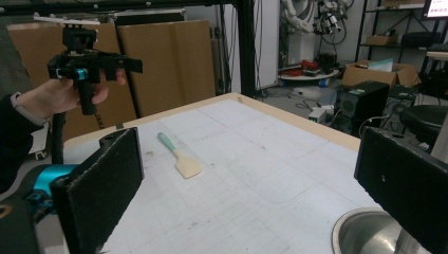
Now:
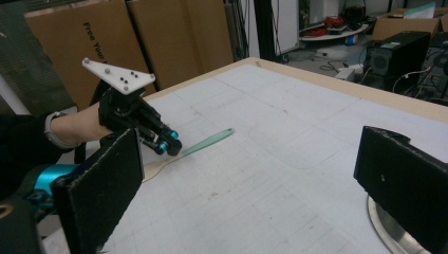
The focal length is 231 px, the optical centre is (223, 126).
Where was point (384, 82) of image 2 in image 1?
[351, 123]
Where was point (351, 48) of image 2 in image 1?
[323, 89]
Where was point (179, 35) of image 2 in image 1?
[165, 63]
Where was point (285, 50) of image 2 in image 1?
[265, 86]
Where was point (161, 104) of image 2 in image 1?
[145, 130]
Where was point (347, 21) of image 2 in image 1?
[320, 65]
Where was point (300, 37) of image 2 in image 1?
[279, 75]
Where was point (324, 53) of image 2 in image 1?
[300, 92]
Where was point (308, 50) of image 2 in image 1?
[285, 87]
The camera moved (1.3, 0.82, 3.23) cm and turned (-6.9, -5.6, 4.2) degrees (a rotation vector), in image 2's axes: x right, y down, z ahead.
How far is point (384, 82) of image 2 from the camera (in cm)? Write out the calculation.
Same point in image 1: (351, 123)
Lens distortion: small
With the camera's turn undone = (351, 123) rotated by (6.9, 5.6, -4.2) degrees = (382, 83)
Shift in x = 382 − 384 = -2 px, too small to triangulate
Estimated depth ≈ 153.6 cm
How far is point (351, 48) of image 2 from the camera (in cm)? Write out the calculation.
Same point in image 1: (323, 89)
Lens distortion: small
With the camera's turn undone = (323, 89) rotated by (6.9, 5.6, -4.2) degrees = (350, 48)
Shift in x = 350 − 351 = -1 px, too small to triangulate
Estimated depth ≈ 273.1 cm
